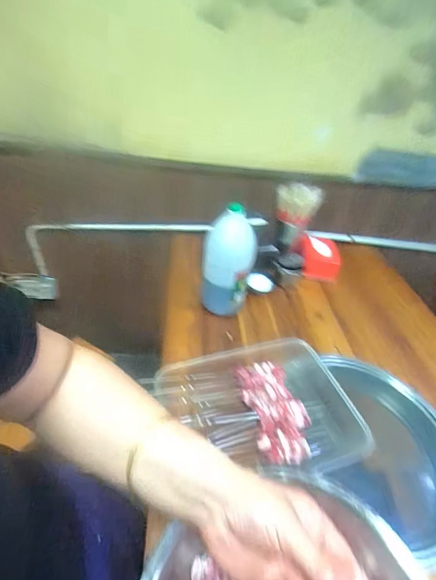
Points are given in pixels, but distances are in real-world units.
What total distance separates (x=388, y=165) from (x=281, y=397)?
2.582ft

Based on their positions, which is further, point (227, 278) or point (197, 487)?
point (227, 278)

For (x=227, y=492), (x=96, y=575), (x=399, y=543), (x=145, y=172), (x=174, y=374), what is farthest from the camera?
(x=145, y=172)

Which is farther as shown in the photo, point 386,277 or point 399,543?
point 386,277

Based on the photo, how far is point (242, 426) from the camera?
0.56m

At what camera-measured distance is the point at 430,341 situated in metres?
0.78

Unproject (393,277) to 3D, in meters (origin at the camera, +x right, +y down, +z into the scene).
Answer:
(0.478, -0.034, 0.838)

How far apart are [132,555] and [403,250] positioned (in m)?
1.21

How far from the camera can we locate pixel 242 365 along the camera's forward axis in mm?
646

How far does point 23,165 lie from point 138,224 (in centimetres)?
37.3

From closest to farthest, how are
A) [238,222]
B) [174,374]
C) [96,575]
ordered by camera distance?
[96,575], [174,374], [238,222]

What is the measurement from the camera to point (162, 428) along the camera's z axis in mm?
287

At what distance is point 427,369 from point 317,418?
1.200 feet

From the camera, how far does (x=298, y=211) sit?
0.86 m

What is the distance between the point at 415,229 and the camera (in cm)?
111.6

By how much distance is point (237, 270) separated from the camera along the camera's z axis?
71.9cm

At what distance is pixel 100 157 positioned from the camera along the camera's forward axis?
0.93 meters

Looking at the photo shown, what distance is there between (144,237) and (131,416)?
86.1 centimetres

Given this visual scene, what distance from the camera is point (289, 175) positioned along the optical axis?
961 mm

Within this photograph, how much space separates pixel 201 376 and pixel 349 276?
0.57m

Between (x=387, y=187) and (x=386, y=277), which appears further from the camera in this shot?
(x=387, y=187)

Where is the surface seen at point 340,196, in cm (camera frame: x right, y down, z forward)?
(40.3, -30.9, 101.6)

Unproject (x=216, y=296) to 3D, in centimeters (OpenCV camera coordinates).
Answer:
(-0.5, 1.5, 77.6)
